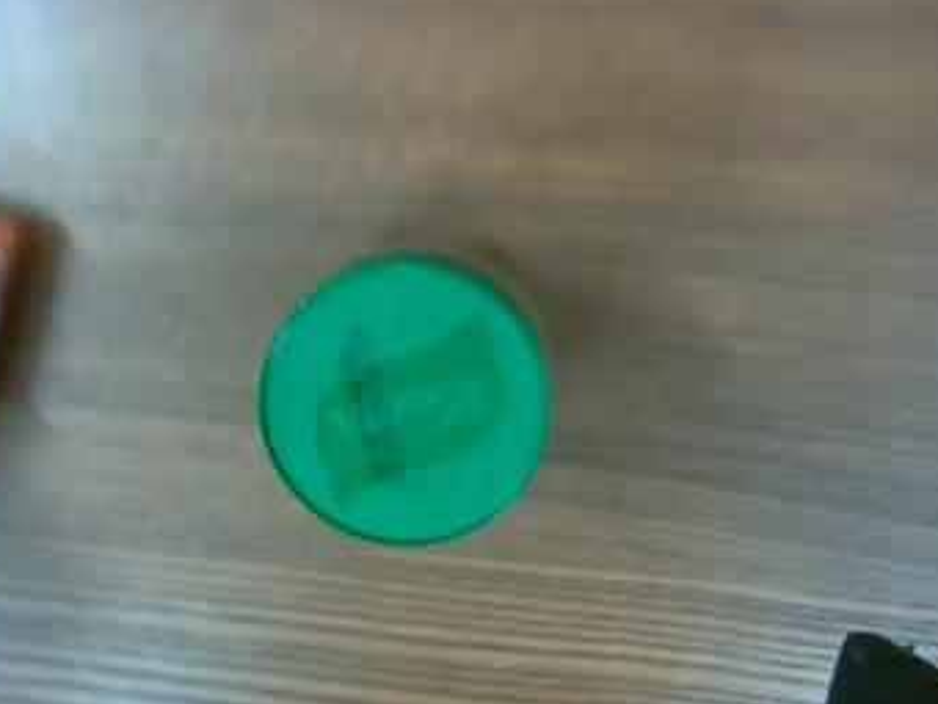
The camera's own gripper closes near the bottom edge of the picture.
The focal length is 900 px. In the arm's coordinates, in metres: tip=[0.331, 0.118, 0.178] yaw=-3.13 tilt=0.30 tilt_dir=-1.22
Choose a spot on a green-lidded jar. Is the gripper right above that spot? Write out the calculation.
Green-lidded jar: pixel (409, 365)
Spot straight below the gripper: (445, 438)
Offset right in the image ≈ -0.009 m
Offset up in the image ≈ 0.016 m
Image right, in the arm's axes = (cos(yaw), sin(yaw)) = (cos(-3.13), sin(-3.13)) = (-1.000, -0.012)
Image up, in the arm's axes = (-sin(yaw), cos(yaw)) = (0.012, -1.000)
Move = offset right × image right + offset up × image up = -0.009 × (-1.000, -0.012) + 0.016 × (0.012, -1.000) = (0.009, -0.016) m
New position = tip + move = (0.331, 0.118) + (0.009, -0.016) = (0.340, 0.102) m
Distance to move = √(0.009² + (-0.016)²) = 0.018 m
Lined up (within 0.02 m)? 0.018 < 0.02, so yes
